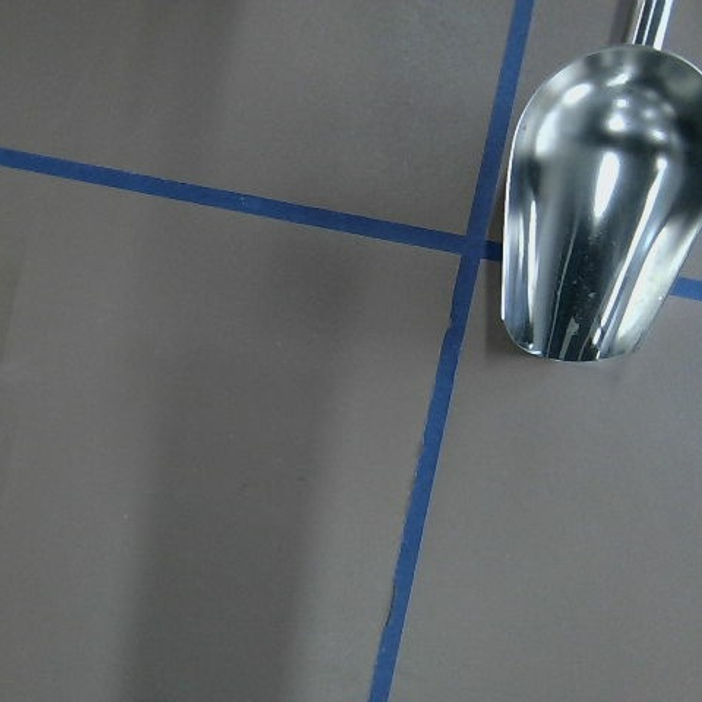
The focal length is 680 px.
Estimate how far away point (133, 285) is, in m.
0.370
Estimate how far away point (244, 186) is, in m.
0.367
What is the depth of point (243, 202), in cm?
36.6
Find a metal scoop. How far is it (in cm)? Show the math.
Position in the image: (619, 152)
Edge pixels: (525, 350), (667, 53)
Apparent size = sqrt((667 - 525)^2 + (350 - 53)^2) = 329 px
Real size: about 14.9 cm
Distance from the camera = focal length * real size / apparent size = 680 * 14.9 / 329 = 30.8 cm
